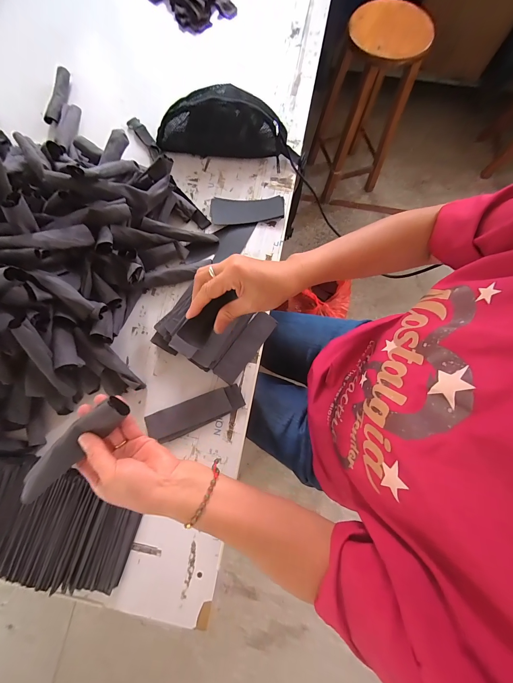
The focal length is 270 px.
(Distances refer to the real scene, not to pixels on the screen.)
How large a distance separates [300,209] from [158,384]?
1.363 metres

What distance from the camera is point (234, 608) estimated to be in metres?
1.083

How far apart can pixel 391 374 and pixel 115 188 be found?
1.718 feet

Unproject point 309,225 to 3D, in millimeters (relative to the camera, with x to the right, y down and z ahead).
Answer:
(281, -619, 1448)

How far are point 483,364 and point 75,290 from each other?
54.1 cm

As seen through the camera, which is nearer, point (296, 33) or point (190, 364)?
point (190, 364)

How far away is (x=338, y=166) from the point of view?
4.709ft

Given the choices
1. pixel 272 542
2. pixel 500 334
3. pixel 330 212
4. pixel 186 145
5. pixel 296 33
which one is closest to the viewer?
pixel 500 334

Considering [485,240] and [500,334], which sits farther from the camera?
[485,240]

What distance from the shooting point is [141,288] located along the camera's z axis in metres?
0.531

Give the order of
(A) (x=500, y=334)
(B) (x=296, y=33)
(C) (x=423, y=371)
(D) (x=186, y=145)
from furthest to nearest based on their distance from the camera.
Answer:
(B) (x=296, y=33), (D) (x=186, y=145), (C) (x=423, y=371), (A) (x=500, y=334)

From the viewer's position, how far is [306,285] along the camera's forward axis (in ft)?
1.125

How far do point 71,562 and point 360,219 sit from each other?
1618 mm

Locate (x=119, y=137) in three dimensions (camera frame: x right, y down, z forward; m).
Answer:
(-0.268, -0.400, 0.534)

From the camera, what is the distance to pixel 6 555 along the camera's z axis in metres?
0.409

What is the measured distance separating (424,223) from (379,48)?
37.00 inches

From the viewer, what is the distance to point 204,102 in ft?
1.810

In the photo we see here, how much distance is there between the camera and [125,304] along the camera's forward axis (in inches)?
20.41

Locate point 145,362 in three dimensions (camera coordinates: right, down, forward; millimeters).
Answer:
(-212, 40, 521)

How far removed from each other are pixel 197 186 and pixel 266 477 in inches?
43.59

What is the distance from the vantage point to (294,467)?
537mm

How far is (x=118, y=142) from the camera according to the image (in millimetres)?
531
